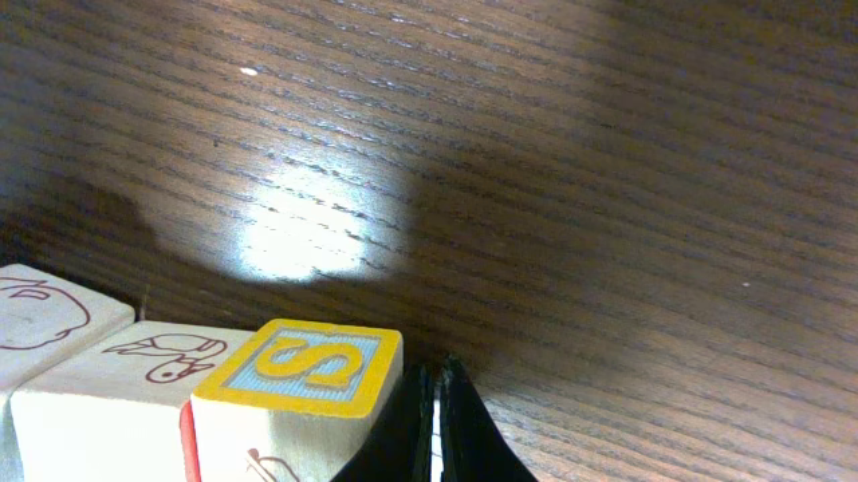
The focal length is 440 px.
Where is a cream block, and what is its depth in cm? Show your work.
Location: (287, 403)
Edges: (192, 400), (385, 400)
Apparent size = 385 - 192 = 193 px
Actual size ≈ 3.3 cm
Depth = focal length × actual size / apparent size = 440 × 3.3 / 193 = 7.5 cm
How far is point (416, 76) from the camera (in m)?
0.080
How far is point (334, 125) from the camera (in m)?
0.083
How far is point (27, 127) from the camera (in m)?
0.088
